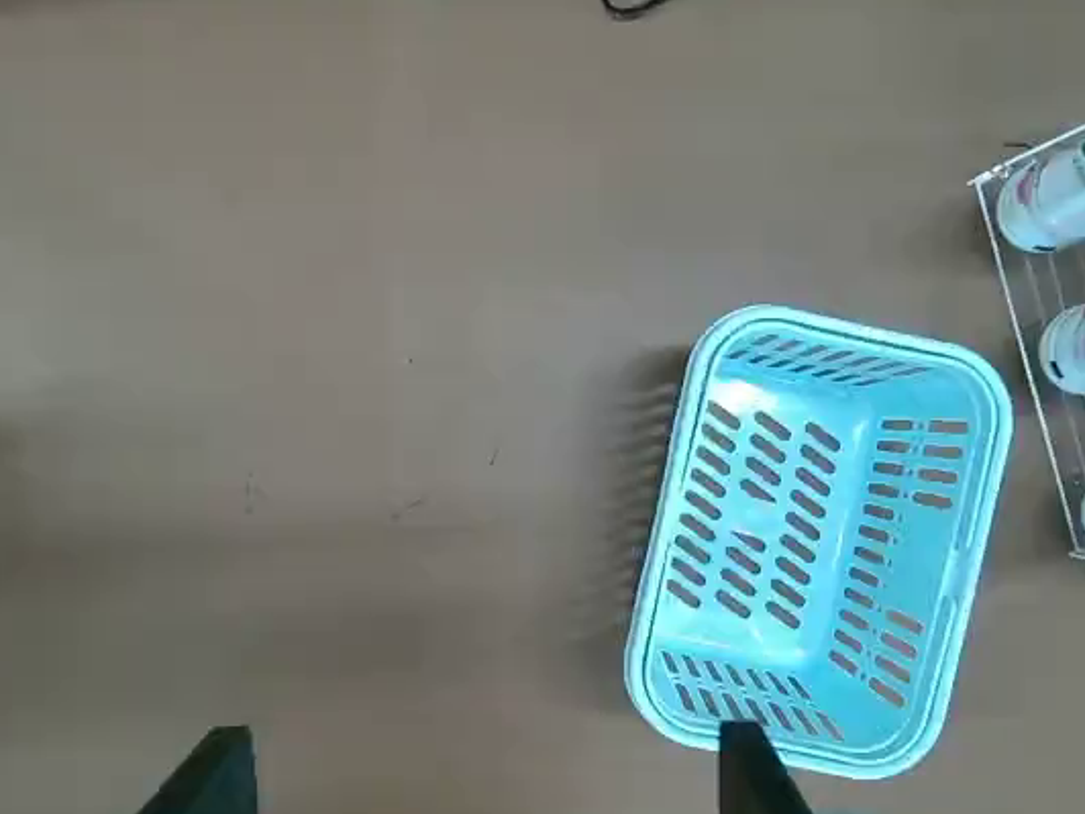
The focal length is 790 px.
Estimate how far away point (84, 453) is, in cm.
61.7
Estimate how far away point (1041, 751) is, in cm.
63.5
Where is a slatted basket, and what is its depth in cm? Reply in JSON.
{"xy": [818, 541], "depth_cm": 62.6}
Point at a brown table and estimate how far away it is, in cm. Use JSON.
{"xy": [353, 427], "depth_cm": 61.7}
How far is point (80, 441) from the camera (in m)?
0.616
